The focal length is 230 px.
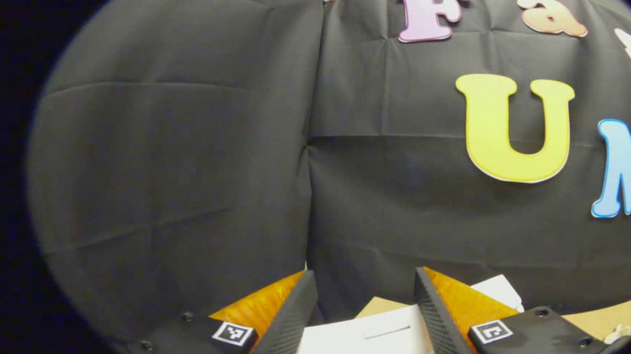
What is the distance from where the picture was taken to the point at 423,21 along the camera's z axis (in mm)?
564

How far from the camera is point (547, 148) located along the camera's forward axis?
1.124ft

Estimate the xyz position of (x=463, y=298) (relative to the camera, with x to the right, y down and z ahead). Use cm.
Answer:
(7.2, 7.4, 8.3)

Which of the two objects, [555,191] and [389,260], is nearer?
[555,191]

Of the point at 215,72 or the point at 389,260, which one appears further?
the point at 389,260

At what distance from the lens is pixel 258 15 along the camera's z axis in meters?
0.620

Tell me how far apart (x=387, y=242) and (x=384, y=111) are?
1.577 feet

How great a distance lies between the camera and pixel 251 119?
692 millimetres

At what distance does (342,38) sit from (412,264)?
1.035 m

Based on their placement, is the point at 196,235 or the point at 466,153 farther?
the point at 196,235

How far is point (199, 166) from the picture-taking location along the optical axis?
588 millimetres

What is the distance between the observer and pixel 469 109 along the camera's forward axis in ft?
1.607

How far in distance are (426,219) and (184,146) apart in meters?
0.723

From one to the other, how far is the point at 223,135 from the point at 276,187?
27.5 cm

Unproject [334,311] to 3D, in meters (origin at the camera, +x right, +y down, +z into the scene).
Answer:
(0.050, 0.685, 0.852)

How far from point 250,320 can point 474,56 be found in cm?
79.3

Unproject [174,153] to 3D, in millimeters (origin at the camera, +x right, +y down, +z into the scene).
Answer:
(-388, -70, 530)

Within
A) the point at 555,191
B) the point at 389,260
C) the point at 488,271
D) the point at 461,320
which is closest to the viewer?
the point at 461,320

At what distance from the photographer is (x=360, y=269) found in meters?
0.743

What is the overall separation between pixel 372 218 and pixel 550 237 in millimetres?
572

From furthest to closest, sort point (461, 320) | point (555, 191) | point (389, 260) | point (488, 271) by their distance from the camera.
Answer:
point (389, 260), point (488, 271), point (555, 191), point (461, 320)

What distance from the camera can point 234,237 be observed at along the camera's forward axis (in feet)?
2.214

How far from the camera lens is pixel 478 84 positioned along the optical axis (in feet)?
1.527
